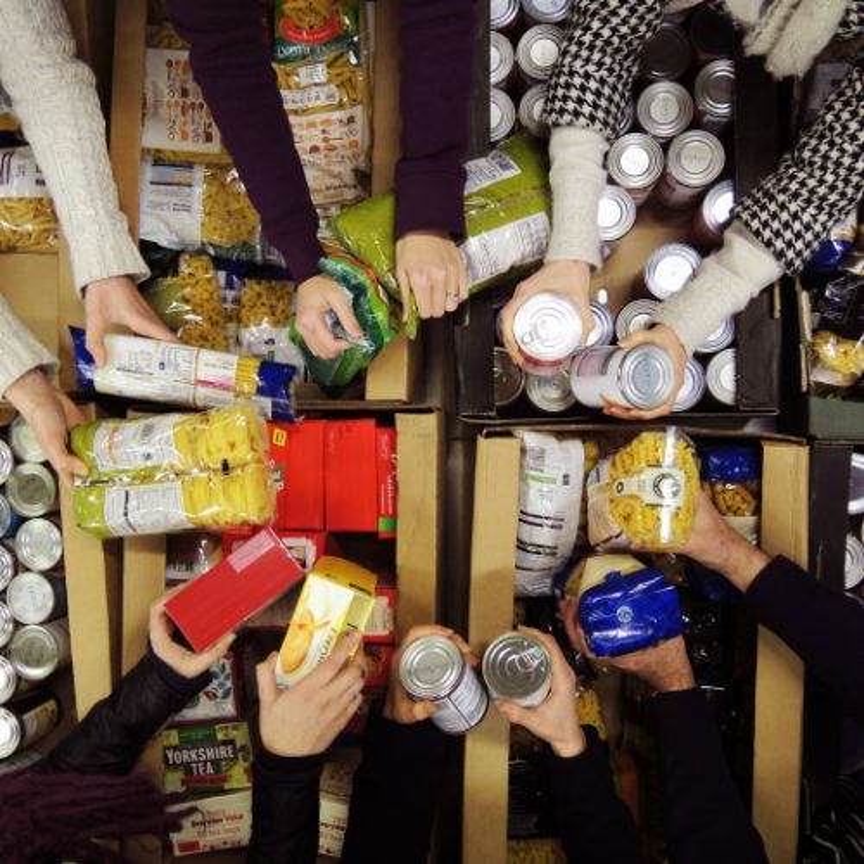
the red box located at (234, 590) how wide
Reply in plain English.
Around 0.2 feet, I'd say.
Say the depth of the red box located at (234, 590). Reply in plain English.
Its depth is about 4.2 feet.
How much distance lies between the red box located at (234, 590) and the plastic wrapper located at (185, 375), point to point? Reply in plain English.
About 0.8 feet.
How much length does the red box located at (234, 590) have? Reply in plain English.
About 0.5 feet.
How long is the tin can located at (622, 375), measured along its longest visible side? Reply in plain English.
0.4 feet, roughly.
